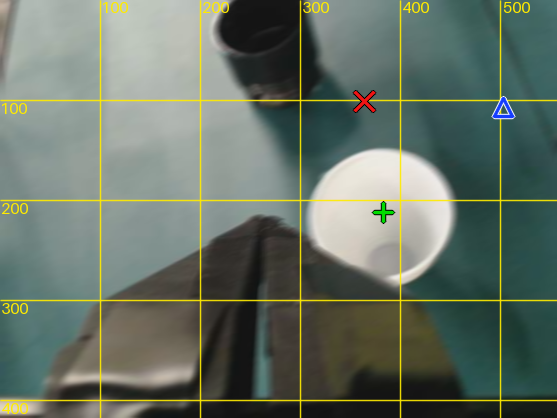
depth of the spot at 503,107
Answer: 38.3 cm.
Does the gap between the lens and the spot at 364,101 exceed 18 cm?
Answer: Yes.
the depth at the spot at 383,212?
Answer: 35.5 cm.
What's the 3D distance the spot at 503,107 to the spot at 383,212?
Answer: 12.2 cm.
